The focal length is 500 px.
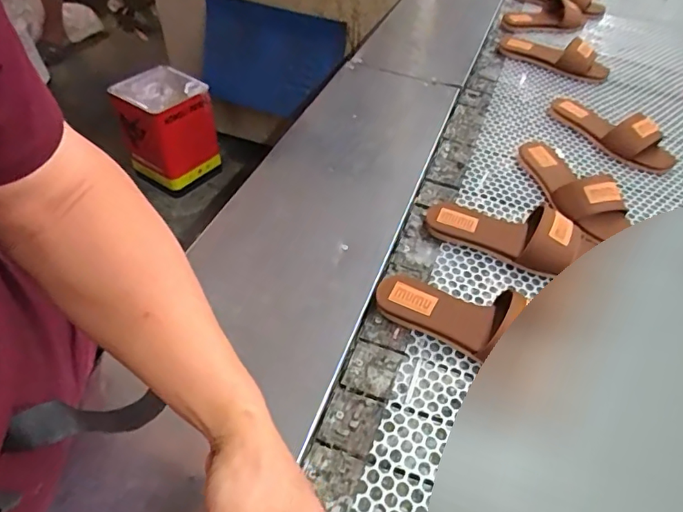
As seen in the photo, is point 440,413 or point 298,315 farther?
point 298,315

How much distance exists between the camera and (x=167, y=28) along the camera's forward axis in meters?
1.859

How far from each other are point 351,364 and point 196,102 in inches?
56.24

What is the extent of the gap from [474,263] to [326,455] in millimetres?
335

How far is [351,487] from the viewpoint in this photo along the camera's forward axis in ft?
1.593

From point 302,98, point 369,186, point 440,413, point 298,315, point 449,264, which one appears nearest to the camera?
point 440,413

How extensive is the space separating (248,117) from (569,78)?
3.967 ft

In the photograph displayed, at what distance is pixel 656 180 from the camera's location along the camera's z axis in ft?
2.800

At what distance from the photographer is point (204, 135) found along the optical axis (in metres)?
1.824

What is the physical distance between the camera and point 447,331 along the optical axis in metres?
0.585

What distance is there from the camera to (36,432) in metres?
0.300

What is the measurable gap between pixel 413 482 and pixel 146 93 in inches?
64.38

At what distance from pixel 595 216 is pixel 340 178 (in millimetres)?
387

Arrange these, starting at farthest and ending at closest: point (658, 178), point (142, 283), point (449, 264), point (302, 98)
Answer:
point (302, 98) > point (658, 178) > point (449, 264) > point (142, 283)

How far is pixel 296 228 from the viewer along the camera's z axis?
2.323ft

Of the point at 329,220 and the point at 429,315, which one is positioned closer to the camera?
the point at 429,315

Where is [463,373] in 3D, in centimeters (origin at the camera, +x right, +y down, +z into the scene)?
(14.1, 13.6, 57.2)

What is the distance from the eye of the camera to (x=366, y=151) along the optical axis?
2.748 ft

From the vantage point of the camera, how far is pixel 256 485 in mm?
329

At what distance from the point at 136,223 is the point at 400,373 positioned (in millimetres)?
339

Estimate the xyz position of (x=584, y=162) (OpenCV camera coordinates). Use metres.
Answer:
(0.449, -0.174, 0.901)

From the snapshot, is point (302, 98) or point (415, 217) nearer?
point (415, 217)

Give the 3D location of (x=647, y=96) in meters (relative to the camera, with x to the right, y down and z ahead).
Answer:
(0.705, -0.369, 1.113)
